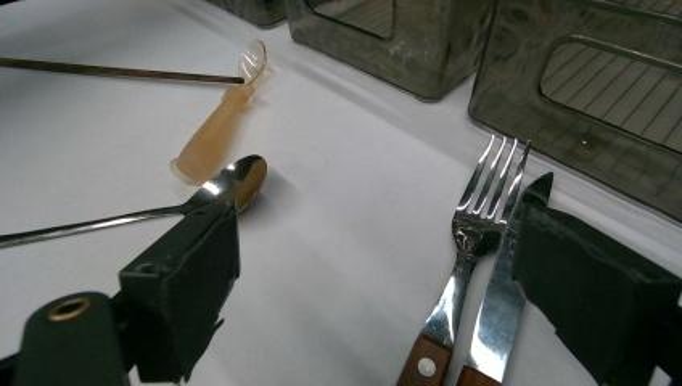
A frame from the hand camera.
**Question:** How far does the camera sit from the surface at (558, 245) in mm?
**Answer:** 78

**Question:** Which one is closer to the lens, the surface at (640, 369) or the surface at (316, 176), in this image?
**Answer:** surface at (640, 369)

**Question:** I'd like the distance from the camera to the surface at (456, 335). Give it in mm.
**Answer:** 127

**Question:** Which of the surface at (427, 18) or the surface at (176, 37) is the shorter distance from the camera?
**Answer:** surface at (427, 18)

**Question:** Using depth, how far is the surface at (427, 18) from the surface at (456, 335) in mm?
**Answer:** 159

